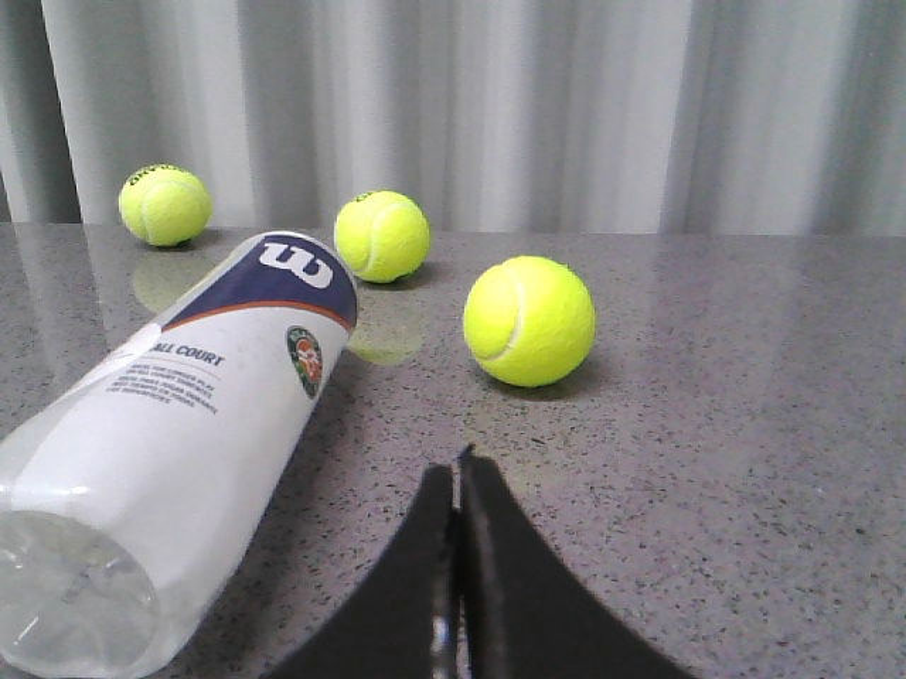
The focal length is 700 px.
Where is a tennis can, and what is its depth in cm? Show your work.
Pixel: (200, 426)
Opposite edges: (56, 400), (268, 503)
Span in pixels = sqrt((268 - 56)^2 + (503 - 400)^2) = 236 px
Physical span: about 6.8 cm
Depth = focal length * physical span / span in pixels = 700 * 6.8 / 236 = 20.2 cm
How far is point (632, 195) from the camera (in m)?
0.650
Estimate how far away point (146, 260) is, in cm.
54.5
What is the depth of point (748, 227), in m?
0.668
